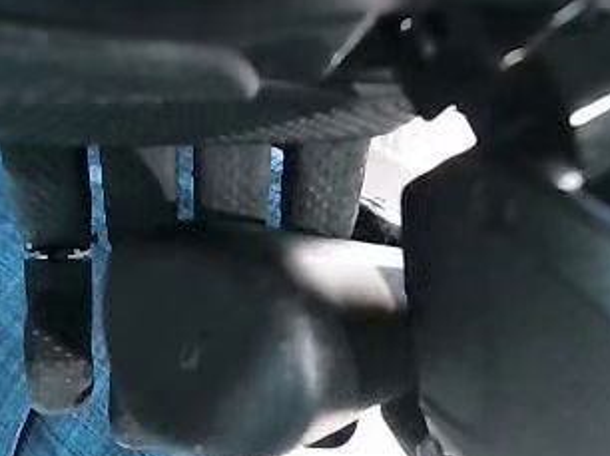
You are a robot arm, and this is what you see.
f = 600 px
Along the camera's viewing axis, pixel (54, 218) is 0.117 m out.
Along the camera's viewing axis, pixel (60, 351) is 0.122 m out.
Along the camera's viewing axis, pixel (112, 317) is 0.105 m out.
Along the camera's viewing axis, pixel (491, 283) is 0.070 m out.
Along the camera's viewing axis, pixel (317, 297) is 0.088 m out.
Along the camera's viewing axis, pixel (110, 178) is 0.107 m out.
